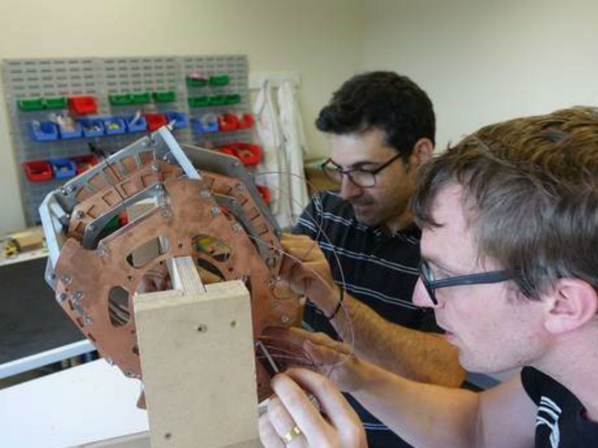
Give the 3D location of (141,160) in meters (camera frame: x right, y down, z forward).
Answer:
(-0.24, -0.10, 0.80)

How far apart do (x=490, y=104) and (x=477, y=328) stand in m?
2.84

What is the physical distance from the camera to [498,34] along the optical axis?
3163 millimetres

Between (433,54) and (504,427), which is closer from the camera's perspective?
(504,427)

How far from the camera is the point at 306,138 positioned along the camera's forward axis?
395 cm

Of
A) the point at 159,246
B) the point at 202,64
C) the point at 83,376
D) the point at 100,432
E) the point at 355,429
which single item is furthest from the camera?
the point at 202,64

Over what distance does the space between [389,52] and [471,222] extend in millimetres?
3437

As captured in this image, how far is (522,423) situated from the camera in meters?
1.03

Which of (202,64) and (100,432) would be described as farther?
(202,64)

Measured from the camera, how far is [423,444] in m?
1.07

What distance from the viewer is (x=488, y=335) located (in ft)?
2.60

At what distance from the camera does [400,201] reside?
143cm

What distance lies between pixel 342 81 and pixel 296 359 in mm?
3493

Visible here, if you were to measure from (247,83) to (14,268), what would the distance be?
1.93 meters

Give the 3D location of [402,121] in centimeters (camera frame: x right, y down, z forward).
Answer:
(28, -28, 142)

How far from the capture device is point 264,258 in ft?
2.58

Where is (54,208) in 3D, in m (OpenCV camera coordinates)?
(-0.36, -0.02, 0.77)

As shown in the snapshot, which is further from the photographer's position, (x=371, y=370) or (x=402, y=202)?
(x=402, y=202)

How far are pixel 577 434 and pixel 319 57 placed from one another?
137 inches

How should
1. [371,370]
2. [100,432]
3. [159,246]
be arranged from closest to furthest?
[159,246] < [371,370] < [100,432]

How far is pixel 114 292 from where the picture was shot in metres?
0.87

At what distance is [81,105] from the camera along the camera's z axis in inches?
111

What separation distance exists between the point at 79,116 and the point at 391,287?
225cm
